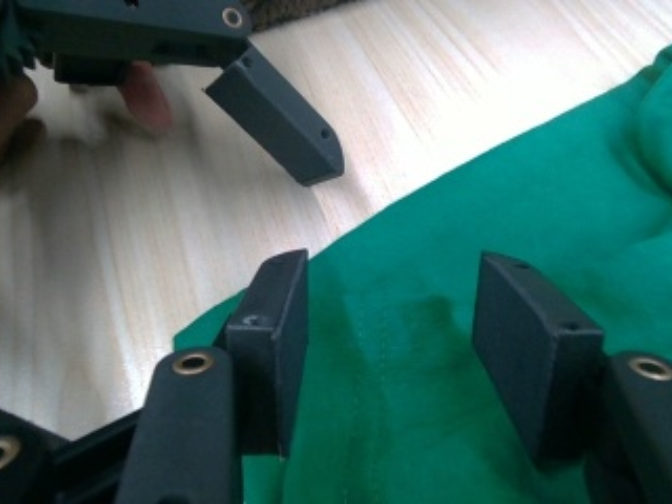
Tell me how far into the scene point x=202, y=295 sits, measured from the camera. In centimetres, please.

13.2 centimetres.

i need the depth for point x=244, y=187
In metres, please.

0.148 metres.

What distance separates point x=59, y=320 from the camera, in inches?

5.2 inches.

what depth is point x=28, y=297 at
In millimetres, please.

137 millimetres.

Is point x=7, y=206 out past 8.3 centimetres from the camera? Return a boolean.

True

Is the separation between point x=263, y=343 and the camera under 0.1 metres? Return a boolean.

True

